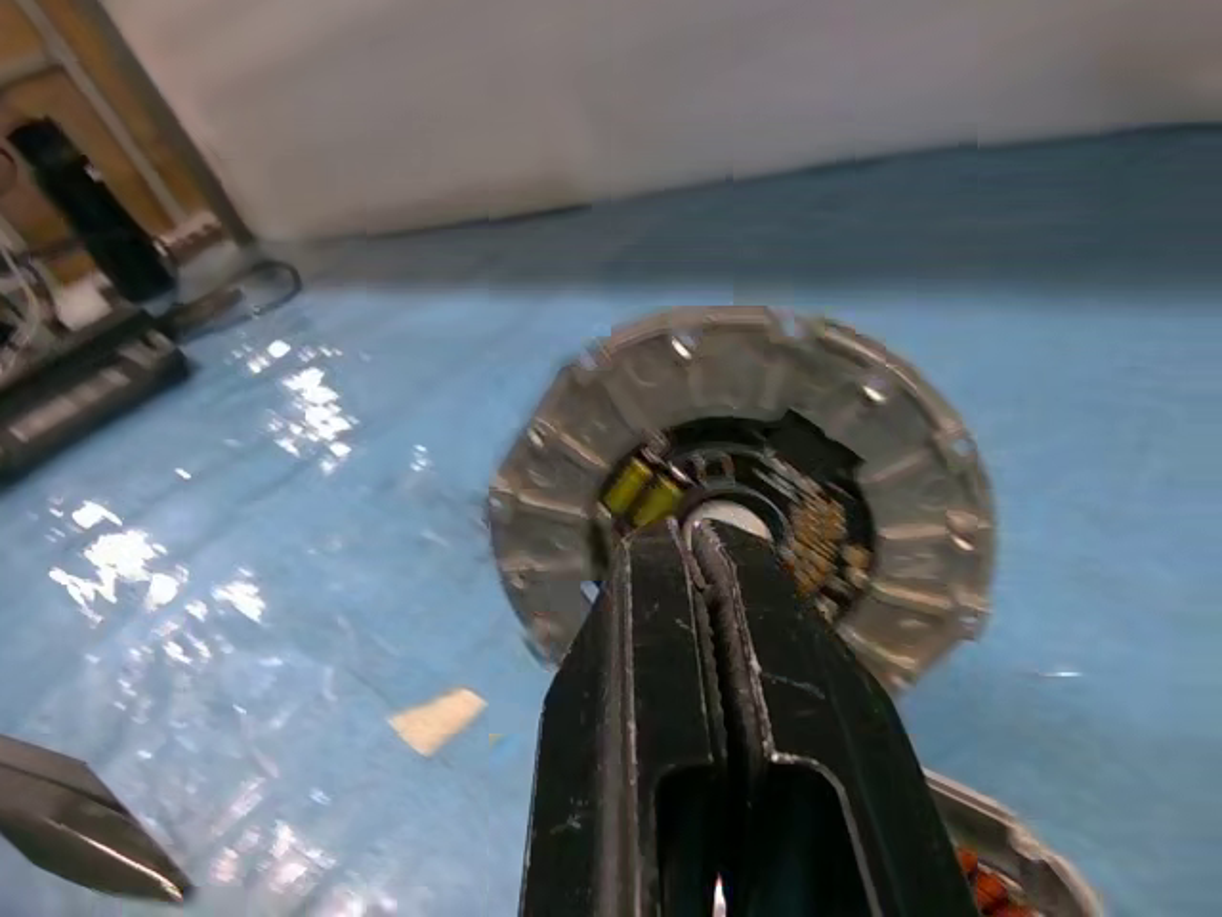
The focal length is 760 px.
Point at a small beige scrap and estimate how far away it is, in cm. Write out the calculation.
Position in the image: (438, 721)
Endpoints: (405, 740), (473, 691)
Size in the image = sqrt((473 - 405)**2 + (740 - 691)**2) = 84 px
True size ~ 2.6 cm
Distance from the camera = focal length * true size / size in the image = 760 * 2.6 / 84 = 23.5 cm
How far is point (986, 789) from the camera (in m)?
0.171
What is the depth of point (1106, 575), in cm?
20.7
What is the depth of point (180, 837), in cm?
24.5
